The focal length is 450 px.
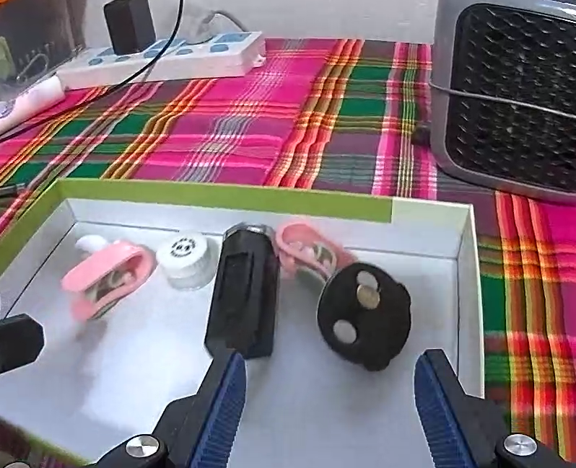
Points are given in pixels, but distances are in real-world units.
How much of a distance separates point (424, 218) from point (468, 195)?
2.60 inches

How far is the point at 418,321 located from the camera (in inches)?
7.35

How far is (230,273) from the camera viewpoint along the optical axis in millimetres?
195

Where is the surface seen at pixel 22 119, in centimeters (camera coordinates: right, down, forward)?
(-29.6, -12.8, 41.8)

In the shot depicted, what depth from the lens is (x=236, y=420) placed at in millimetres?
105

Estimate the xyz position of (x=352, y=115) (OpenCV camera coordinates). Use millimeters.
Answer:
(50, -94, 337)

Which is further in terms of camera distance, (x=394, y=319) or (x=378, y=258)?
(x=378, y=258)

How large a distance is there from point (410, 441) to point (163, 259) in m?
0.137

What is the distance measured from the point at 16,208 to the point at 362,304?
27.7cm

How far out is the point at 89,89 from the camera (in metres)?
0.462

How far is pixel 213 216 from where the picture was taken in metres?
0.233

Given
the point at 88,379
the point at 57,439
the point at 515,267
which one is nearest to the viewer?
the point at 57,439

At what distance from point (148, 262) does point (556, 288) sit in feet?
0.689

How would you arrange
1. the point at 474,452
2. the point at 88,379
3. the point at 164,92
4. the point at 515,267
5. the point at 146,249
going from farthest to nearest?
the point at 164,92, the point at 146,249, the point at 515,267, the point at 88,379, the point at 474,452

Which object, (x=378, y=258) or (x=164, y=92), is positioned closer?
(x=378, y=258)

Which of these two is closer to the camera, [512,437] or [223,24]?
[512,437]

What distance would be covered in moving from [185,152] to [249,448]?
0.221m

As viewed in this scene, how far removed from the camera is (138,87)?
435 mm

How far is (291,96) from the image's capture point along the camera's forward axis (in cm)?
37.1

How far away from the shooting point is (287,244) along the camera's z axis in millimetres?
209

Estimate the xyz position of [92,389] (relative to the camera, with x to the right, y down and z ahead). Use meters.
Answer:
(-0.090, 0.069, 0.179)

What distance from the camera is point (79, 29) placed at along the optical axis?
614mm

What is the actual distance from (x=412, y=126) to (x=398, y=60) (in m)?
0.148
